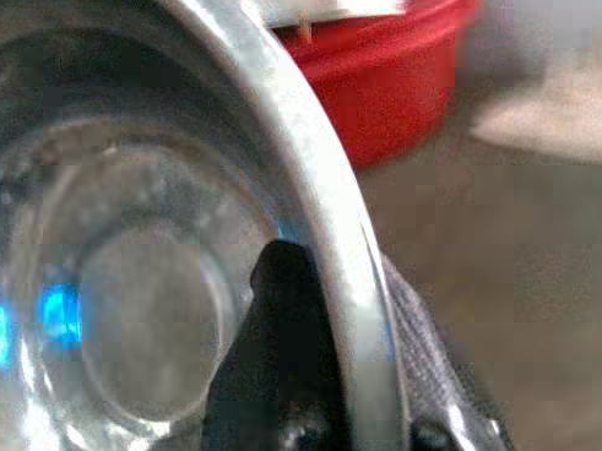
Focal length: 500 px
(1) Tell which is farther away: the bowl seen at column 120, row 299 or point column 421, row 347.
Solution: The bowl seen at column 120, row 299
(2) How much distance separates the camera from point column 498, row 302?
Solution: 22.4 centimeters
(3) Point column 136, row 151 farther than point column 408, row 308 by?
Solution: 6.0 centimeters
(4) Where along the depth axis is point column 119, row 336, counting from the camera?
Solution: 13.5 centimeters
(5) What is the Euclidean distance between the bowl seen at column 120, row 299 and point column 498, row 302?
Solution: 16.4 centimeters
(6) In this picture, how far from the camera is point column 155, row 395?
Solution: 13.1 centimeters
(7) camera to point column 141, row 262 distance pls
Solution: 13.2 centimeters
